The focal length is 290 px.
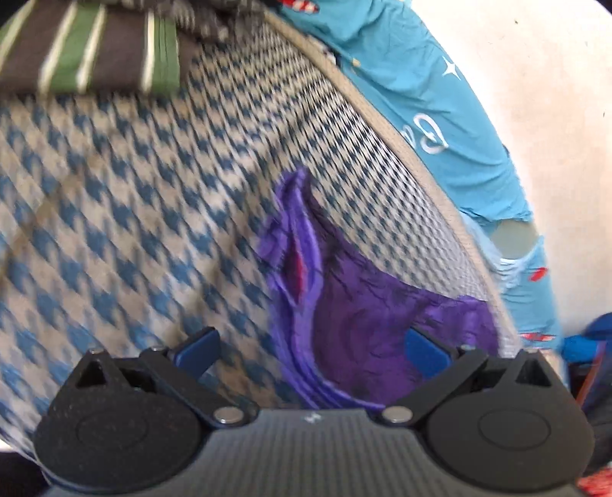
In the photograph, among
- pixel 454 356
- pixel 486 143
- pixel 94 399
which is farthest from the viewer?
pixel 486 143

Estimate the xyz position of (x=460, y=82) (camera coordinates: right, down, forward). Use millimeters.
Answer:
(254, -307, 369)

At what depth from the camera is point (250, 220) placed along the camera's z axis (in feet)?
0.68

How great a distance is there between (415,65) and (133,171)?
424 millimetres

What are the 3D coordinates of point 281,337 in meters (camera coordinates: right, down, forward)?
(-0.021, 0.051, 0.185)

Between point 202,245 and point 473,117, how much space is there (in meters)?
0.48

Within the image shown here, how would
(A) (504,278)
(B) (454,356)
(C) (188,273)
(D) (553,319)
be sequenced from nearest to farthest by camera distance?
(B) (454,356), (C) (188,273), (A) (504,278), (D) (553,319)

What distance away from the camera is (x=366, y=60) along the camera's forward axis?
356 mm

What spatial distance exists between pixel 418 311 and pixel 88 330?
290mm

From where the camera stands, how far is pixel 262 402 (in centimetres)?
16.1

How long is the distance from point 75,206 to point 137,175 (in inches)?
1.88

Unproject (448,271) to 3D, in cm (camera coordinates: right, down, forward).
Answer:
(22.3, 1.8, 42.9)

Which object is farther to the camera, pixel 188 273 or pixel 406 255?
pixel 406 255

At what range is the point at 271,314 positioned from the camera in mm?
191

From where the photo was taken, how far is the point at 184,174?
0.18 meters

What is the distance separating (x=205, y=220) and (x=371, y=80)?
1.177 ft

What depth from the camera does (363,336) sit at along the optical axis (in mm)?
230

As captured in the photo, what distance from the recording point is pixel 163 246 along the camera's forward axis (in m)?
0.15

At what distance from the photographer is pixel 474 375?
0.08 meters

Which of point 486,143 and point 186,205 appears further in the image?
point 486,143

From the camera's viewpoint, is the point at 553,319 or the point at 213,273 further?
the point at 553,319

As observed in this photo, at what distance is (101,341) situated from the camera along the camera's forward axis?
0.360 ft

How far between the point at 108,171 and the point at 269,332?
0.15 meters
